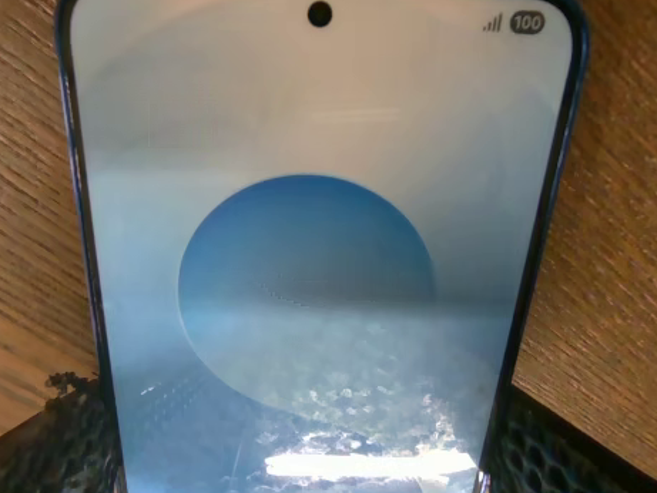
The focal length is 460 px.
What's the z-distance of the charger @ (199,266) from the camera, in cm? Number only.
no charger visible
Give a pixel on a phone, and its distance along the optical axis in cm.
(309,258), 8.1 centimeters
